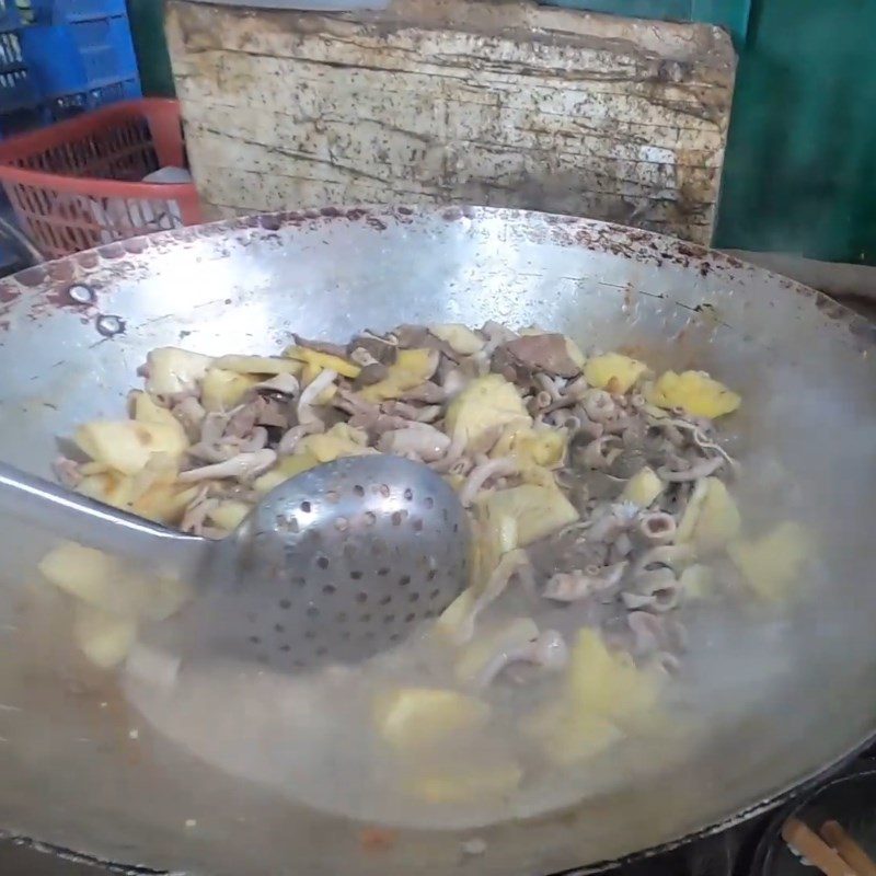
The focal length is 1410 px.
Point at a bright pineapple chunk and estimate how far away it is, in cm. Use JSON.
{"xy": [111, 584], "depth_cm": 65.4}
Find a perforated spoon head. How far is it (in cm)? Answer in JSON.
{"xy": [336, 564], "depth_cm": 60.5}
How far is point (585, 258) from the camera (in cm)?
79.5
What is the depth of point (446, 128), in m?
0.936
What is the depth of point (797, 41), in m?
0.975
